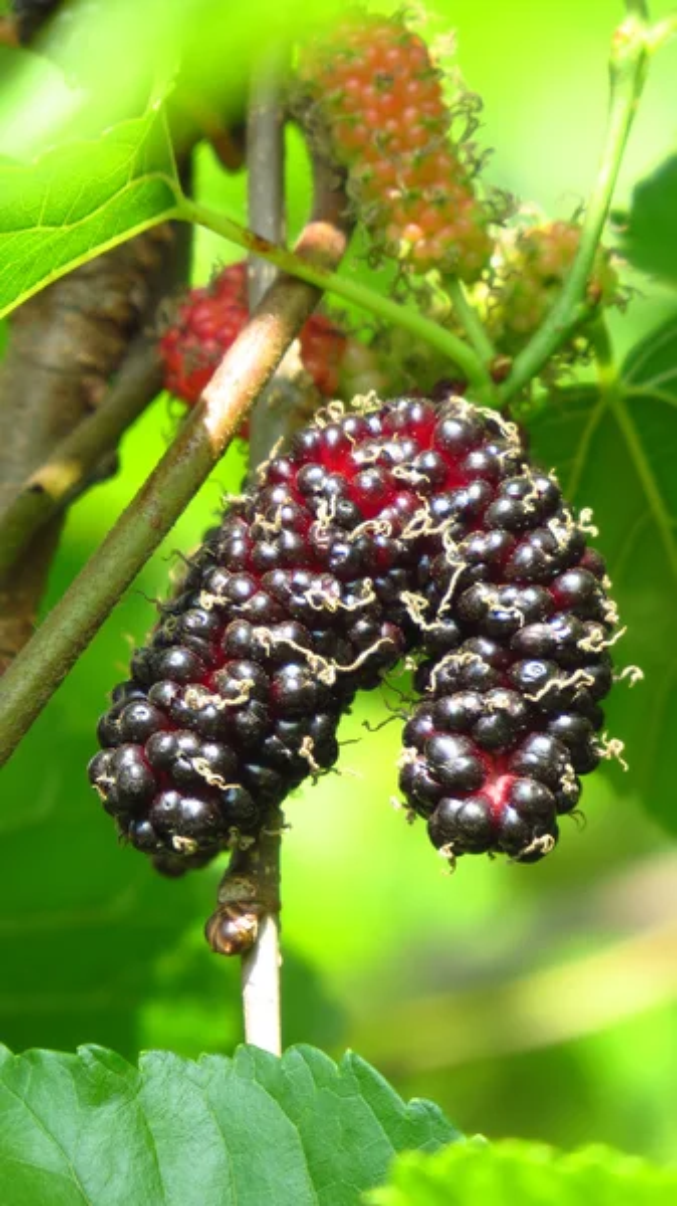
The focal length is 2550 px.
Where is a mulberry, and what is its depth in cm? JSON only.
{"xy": [348, 620], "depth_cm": 13.5}
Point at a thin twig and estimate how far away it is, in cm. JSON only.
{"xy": [258, 449], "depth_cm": 14.8}
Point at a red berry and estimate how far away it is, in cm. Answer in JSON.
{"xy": [398, 143], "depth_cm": 15.2}
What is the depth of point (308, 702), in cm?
13.3
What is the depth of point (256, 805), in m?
0.134
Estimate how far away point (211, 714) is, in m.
0.132
